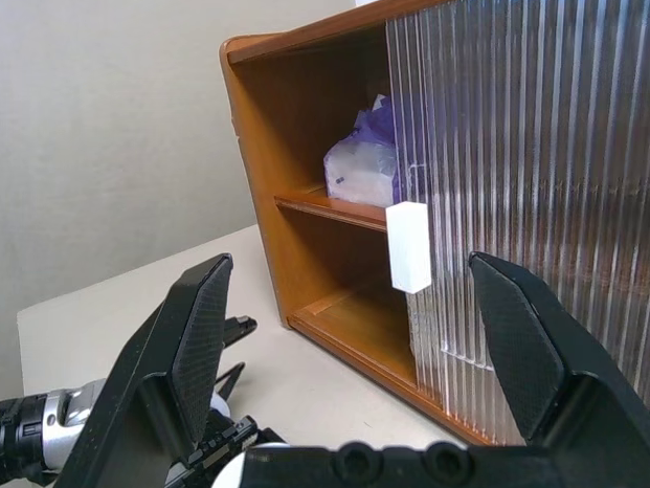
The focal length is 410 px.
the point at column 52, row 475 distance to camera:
286 millimetres
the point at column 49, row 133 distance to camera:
907 millimetres
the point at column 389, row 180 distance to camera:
339 millimetres
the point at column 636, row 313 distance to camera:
193 millimetres
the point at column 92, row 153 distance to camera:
966 millimetres
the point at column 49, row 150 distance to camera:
916 millimetres
